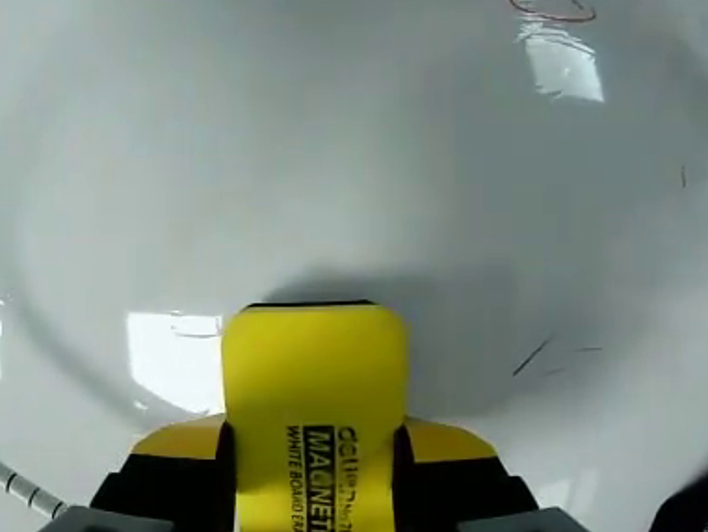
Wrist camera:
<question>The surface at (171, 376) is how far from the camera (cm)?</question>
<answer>13.2</answer>
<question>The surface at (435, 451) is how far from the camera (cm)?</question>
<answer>8.6</answer>
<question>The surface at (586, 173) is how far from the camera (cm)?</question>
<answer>14.1</answer>
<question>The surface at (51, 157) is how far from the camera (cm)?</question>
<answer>12.9</answer>
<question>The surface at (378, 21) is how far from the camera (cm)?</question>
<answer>13.7</answer>
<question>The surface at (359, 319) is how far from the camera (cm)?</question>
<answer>9.8</answer>
